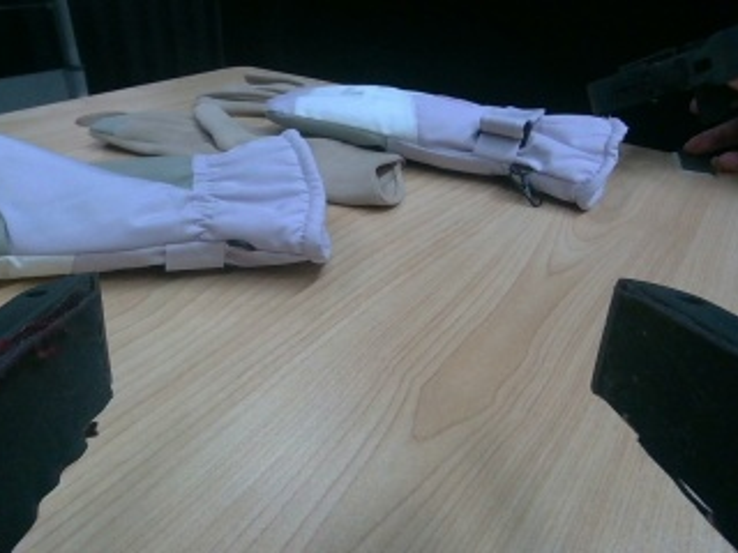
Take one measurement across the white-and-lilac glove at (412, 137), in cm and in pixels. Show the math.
Physical size ≈ 22.7 cm
Endpoints: (270, 118), (612, 165)
Size in the image = √((612 - 270)² + (165 - 118)²) = 345 px
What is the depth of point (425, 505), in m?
0.141
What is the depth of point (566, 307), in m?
0.219
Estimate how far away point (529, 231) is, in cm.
27.8
